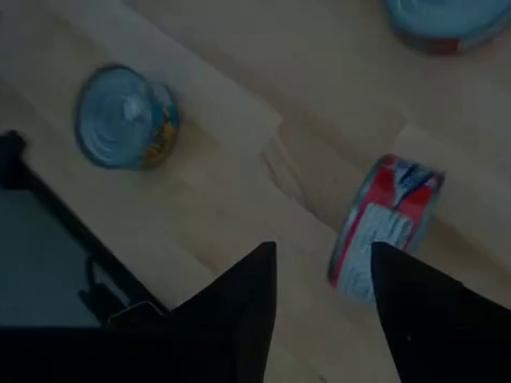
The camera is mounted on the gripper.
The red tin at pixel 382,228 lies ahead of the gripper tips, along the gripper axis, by 49 millimeters.
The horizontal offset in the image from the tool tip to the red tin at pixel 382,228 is 31 millimeters right.
